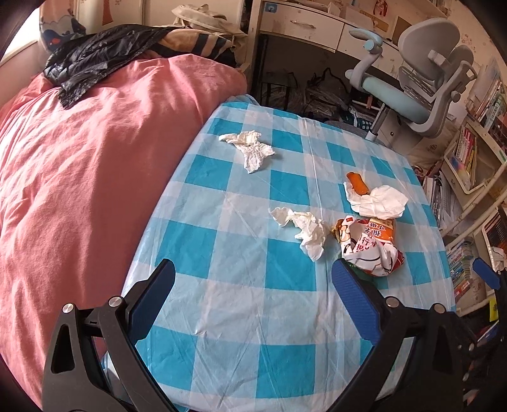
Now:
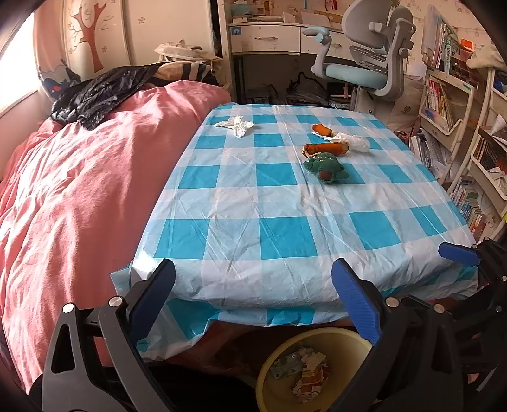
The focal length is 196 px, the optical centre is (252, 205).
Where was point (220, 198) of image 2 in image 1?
[212, 303]
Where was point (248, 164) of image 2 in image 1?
[258, 239]
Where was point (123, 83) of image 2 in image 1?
[121, 46]
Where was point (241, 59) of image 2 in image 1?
[268, 39]
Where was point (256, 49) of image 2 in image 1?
[288, 33]
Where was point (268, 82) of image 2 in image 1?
[289, 69]
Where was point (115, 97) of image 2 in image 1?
[105, 64]
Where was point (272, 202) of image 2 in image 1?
[280, 320]
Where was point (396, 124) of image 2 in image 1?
[416, 157]
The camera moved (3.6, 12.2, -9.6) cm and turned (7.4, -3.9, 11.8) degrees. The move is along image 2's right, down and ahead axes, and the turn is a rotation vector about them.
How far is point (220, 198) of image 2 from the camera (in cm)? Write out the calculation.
In image 1: (212, 303)
Lens distortion: too large to triangulate
Depth by eye ≈ 24.4 cm
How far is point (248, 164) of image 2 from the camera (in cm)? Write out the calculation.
In image 1: (258, 239)
Lens distortion: small
Without the rotation = (258, 239) rotated by (-7.4, 3.9, -11.8) degrees = (281, 262)
Disparity in y = 262 - 164 = 98 px
Pixels from centre = 262 - 205 = 57 px
Depth = (focal length * move down - pixels from centre * move ahead) / disparity = (196 * 12.2 - 57 * (-9.6)) / 98 = (2391.2 - (-547.2)) / 98 = 2938.4 / 98 = 30.0 cm
